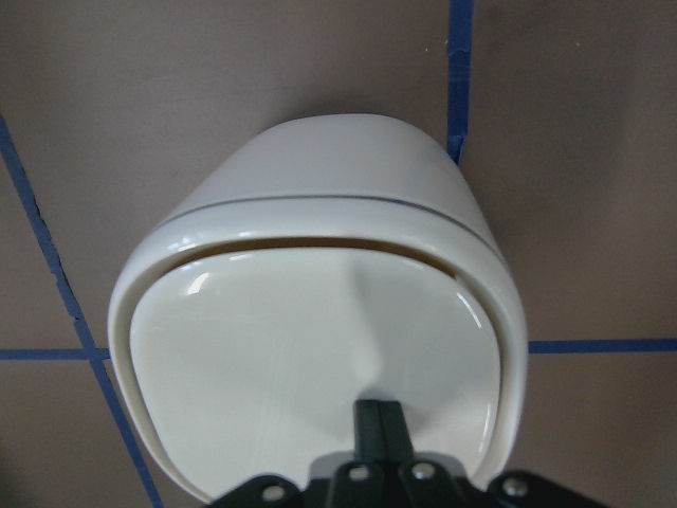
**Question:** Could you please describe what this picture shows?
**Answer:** A glossy white bin-like object with a smooth lid stands on a brown surface marked with blue tape, with a dark gripper at the bottom edge.

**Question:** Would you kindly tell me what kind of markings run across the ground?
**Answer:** Straight blue tape lines

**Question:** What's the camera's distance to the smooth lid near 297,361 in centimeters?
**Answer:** Its depth is about 14.2 cm.

